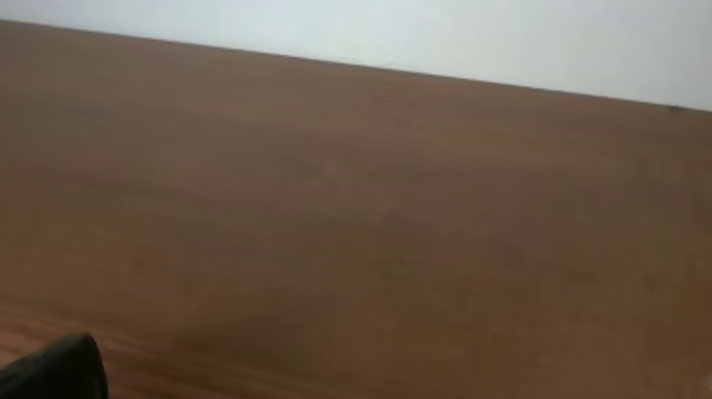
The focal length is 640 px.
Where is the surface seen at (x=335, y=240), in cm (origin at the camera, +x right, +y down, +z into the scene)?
(-1.2, 2.5, 40.8)

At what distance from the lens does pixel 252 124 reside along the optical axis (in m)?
0.534

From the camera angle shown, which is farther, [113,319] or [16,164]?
[16,164]

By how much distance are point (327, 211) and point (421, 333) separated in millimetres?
124

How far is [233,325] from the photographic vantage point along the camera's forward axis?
349 millimetres

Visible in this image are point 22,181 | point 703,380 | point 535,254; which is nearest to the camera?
point 703,380

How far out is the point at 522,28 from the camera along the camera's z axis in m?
0.577

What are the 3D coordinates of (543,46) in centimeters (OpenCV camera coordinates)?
(17.8, -14.5, 58.0)

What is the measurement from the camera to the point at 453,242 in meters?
0.405

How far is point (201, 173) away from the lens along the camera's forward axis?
1.552 ft

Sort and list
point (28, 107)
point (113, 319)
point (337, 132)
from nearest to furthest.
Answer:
point (113, 319) → point (337, 132) → point (28, 107)

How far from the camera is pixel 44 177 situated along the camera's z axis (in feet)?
1.538

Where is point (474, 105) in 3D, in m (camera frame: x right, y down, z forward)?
(0.108, -0.086, 0.569)

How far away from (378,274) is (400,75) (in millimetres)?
295

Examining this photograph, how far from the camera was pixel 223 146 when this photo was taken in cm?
50.6

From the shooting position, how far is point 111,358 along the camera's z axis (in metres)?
0.333

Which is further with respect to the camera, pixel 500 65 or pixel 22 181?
pixel 500 65

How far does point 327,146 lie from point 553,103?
221 mm

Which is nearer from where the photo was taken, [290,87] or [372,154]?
[372,154]

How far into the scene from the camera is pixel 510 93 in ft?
1.935

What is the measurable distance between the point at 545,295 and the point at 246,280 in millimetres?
171

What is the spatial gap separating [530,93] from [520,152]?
0.387ft

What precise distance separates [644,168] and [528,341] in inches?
8.55
